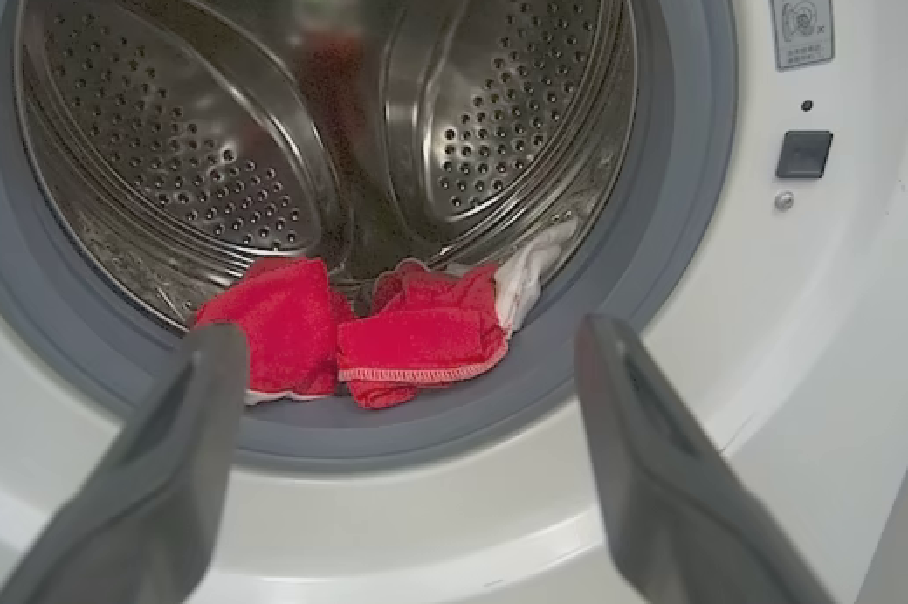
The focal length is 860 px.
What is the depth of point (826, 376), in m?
0.415
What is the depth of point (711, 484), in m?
0.077
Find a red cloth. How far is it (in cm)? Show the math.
Location: (426, 341)
Edge pixels: (337, 356), (495, 298)
Size in pixels = √((495 − 337)² + (356 − 298)²) = 168 px
Physical size ≈ 9.0 cm
Depth = focal length × physical size / size in pixels = 860 × 9.0 / 168 = 46.1 cm
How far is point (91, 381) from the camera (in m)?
0.391
